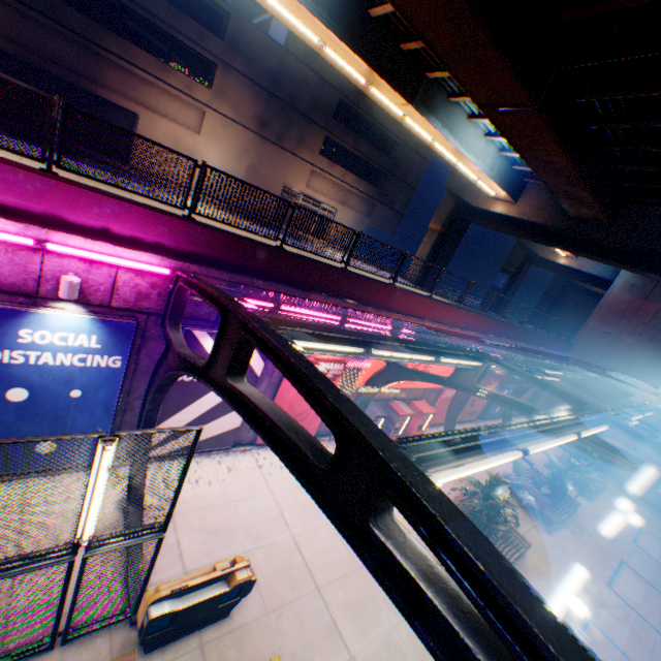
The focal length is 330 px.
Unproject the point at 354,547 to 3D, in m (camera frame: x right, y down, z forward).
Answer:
(0.18, 1.61, 2.45)

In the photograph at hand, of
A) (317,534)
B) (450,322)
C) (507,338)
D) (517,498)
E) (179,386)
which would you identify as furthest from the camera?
(507,338)

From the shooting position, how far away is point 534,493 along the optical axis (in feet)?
52.4

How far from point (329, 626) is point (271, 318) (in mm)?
7826

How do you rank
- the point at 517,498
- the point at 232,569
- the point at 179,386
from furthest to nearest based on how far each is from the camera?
the point at 517,498 → the point at 179,386 → the point at 232,569

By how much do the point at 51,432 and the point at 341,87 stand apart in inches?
1222

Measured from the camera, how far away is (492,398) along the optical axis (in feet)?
28.7

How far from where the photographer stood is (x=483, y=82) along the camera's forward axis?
33.0 ft

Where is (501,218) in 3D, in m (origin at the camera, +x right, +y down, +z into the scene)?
(11.98, -7.85, 23.16)

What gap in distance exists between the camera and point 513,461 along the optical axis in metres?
12.4

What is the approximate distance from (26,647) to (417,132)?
21.1 meters

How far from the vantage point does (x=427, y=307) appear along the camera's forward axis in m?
13.7

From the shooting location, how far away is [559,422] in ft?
17.0

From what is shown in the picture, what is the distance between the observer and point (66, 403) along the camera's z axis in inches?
304

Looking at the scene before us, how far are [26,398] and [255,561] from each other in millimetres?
6621

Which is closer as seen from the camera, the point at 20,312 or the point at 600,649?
the point at 20,312

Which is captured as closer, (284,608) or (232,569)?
(232,569)

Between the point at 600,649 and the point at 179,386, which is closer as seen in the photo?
the point at 179,386

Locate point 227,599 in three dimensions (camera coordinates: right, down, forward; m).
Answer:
(-2.16, 5.65, 6.94)

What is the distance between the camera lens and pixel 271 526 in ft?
31.4

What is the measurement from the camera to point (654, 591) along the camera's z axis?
1410cm

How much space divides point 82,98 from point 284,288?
928 inches

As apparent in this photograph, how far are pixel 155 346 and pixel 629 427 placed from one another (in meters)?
10.7
